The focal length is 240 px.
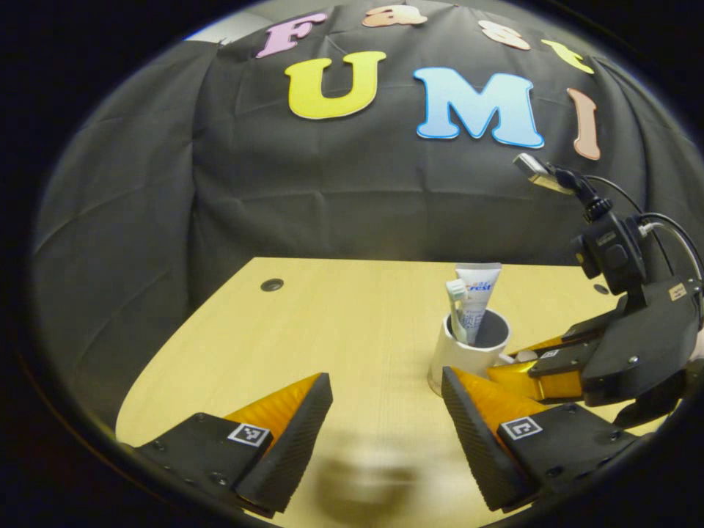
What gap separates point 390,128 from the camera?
0.52m

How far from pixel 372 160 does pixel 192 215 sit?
2.579 ft

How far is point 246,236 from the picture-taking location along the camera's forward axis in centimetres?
77.1

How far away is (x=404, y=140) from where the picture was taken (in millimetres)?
527

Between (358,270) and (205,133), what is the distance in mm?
807

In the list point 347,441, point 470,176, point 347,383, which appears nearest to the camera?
point 347,441

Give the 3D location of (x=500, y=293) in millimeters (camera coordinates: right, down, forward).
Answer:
(301, 69, 406)

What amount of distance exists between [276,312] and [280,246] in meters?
0.40

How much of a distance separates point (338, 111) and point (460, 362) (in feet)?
2.25

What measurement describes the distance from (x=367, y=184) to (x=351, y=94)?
309mm

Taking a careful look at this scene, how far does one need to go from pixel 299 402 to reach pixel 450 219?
0.64 meters

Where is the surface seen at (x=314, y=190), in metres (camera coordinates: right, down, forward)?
(-0.114, -0.241, 0.645)

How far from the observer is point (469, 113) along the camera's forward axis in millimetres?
440

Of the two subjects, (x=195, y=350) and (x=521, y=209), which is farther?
(x=521, y=209)

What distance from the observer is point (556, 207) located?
0.49 m

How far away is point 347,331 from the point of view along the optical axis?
358 millimetres

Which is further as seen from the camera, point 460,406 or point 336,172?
point 336,172

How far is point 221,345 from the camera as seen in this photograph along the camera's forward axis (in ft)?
1.10

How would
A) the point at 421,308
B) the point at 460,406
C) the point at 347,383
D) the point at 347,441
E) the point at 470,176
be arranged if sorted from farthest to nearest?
1. the point at 470,176
2. the point at 421,308
3. the point at 347,383
4. the point at 347,441
5. the point at 460,406

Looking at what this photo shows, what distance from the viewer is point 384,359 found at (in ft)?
0.96

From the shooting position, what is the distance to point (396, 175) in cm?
57.9

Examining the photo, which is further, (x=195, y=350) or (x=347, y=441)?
(x=195, y=350)

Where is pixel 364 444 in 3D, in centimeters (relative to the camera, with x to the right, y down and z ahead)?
(0.4, 21.5, 17.7)
